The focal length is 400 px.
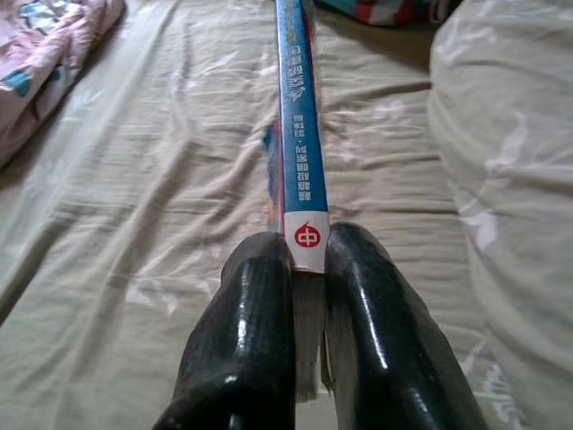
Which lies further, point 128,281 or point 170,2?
point 170,2

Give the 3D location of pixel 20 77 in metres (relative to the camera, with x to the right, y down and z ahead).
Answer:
(-0.407, -0.210, 0.588)

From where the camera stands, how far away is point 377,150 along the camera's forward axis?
1.576 ft

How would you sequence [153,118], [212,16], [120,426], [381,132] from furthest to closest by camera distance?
[212,16], [153,118], [381,132], [120,426]

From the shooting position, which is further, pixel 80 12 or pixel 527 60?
pixel 80 12

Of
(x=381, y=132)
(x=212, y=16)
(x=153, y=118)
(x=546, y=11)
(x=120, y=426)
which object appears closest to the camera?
(x=120, y=426)

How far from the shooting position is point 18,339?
1.314 ft

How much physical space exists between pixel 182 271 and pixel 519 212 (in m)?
0.324

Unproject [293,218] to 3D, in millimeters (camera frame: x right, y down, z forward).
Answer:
(2, 1, 99)

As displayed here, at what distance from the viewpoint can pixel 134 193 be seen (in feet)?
1.672

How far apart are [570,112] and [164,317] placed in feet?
1.337

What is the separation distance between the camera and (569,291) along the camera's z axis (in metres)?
0.242

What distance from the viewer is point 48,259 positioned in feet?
1.516

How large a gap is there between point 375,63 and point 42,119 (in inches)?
21.15

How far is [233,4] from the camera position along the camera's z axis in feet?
2.537

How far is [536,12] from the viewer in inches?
15.55

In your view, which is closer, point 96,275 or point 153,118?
point 96,275

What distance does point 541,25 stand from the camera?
37.8 cm

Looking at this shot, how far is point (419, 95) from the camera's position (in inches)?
20.51

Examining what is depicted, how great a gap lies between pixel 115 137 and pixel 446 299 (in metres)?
0.512

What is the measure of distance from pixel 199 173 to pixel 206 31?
0.372 meters

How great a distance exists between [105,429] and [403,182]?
381mm

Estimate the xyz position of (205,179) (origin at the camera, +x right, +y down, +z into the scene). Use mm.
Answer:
(-106, -46, 502)
